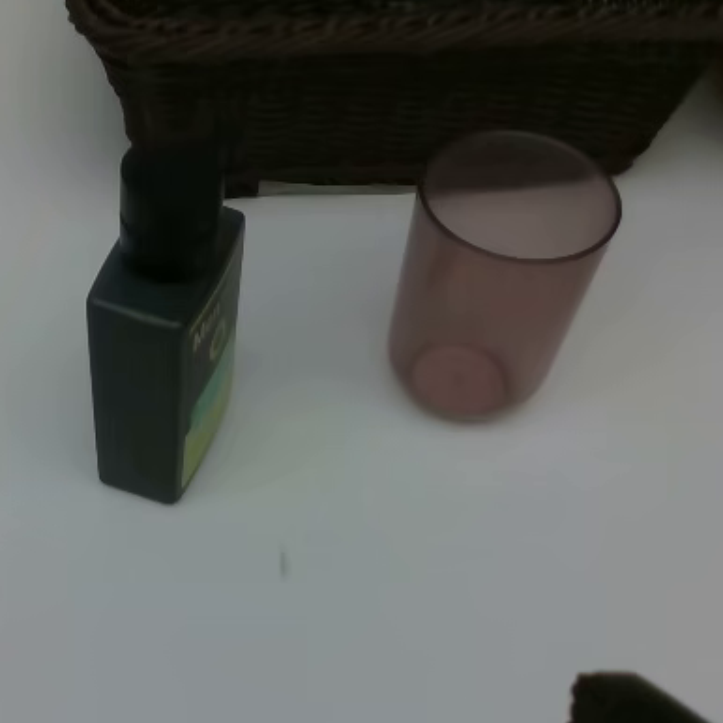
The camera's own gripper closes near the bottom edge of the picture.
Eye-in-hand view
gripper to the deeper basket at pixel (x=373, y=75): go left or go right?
right
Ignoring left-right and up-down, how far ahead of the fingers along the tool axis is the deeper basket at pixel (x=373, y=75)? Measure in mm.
about 385 millimetres
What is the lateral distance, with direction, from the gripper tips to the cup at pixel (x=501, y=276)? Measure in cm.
right: 10 centimetres
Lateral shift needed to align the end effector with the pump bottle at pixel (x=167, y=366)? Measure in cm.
left: 1 centimetre
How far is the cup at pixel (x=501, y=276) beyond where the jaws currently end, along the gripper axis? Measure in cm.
about 27 centimetres
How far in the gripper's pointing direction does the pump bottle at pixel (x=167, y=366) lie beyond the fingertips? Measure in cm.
about 23 centimetres
